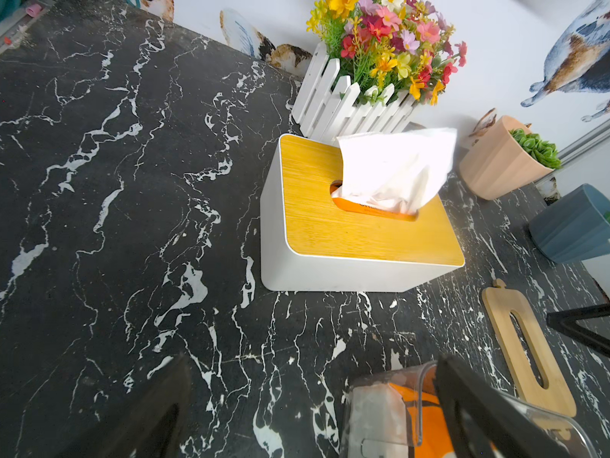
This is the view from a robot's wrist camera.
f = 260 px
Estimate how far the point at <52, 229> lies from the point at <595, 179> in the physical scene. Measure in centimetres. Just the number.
107.0
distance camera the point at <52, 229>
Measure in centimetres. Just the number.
22.9
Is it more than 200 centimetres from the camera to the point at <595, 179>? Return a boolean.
False
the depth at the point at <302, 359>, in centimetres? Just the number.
25.6
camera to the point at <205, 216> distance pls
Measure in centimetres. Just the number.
28.9
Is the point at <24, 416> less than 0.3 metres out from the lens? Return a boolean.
True
